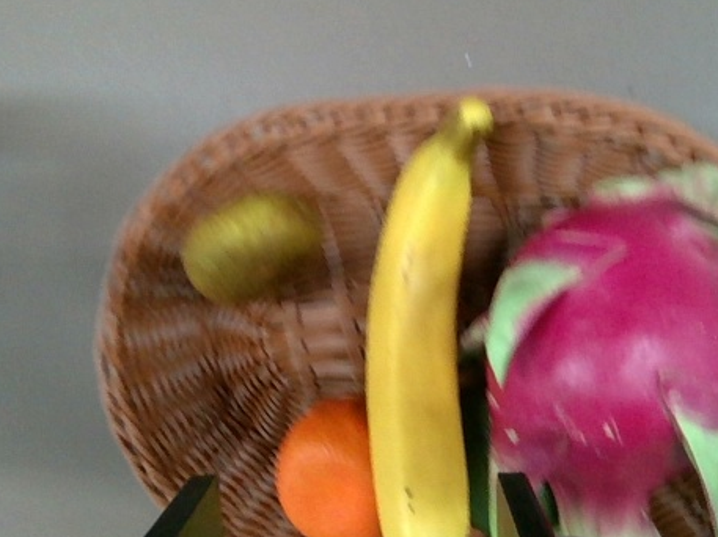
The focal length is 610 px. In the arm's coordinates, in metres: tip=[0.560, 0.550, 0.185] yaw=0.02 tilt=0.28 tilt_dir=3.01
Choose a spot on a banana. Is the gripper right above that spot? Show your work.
Banana: at (417, 350)
Spot straight below the gripper: (435, 397)
Gap right in the picture ≈ -0.010 m
Gap up in the picture ≈ 0.018 m
Picture right, in the arm's axes = (cos(yaw), sin(yaw)) = (cos(0.02), sin(0.02)) = (1.000, 0.020)
Picture up, in the arm's axes = (-sin(yaw), cos(yaw)) = (-0.020, 1.000)
Move = gap right × picture right + gap up × picture up = -0.010 × (1.000, 0.020) + 0.018 × (-0.020, 1.000) = (-0.010, 0.018) m
New position = tip + move = (0.560, 0.550) + (-0.010, 0.018) = (0.550, 0.568) m
Length of the move = √((-0.010)² + 0.018²) = 0.021 m
Lined up (within 0.02 m)? 0.021 ≥ 0.02, so no
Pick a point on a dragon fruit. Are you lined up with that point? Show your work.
Dragon fruit: at (627, 344)
Spot straight below the gripper: (435, 397)
Gap right in the picture ≈ 0.074 m
Gap up in the picture ≈ 0.033 m
Picture right, in the arm's axes = (cos(yaw), sin(yaw)) = (cos(0.02), sin(0.02)) = (1.000, 0.020)
Picture up, in the arm's axes = (-sin(yaw), cos(yaw)) = (-0.020, 1.000)
Move = gap right × picture right + gap up × picture up = 0.074 × (1.000, 0.020) + 0.033 × (-0.020, 1.000) = (0.073, 0.034) m
New position = tip + move = (0.560, 0.550) + (0.073, 0.034) = (0.633, 0.584) m
Length of the move = √(0.073² + 0.034²) = 0.081 m
Lined up (within 0.02 m)? 0.081 ≥ 0.02, so no
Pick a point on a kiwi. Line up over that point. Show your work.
Kiwi: at (249, 245)
Spot straight below the gripper: (435, 397)
Gap right in the picture ≈ -0.093 m
Gap up in the picture ≈ 0.065 m
Picture right, in the arm's axes = (cos(yaw), sin(yaw)) = (cos(0.02), sin(0.02)) = (1.000, 0.020)
Picture up, in the arm's axes = (-sin(yaw), cos(yaw)) = (-0.020, 1.000)
Move = gap right × picture right + gap up × picture up = -0.093 × (1.000, 0.020) + 0.065 × (-0.020, 1.000) = (-0.094, 0.063) m
New position = tip + move = (0.560, 0.550) + (-0.094, 0.063) = (0.466, 0.613) m
Length of the move = √((-0.094)² + 0.063²) = 0.113 m
Lined up before moving (within 0.02 m)? 0.113 ≥ 0.02, so no
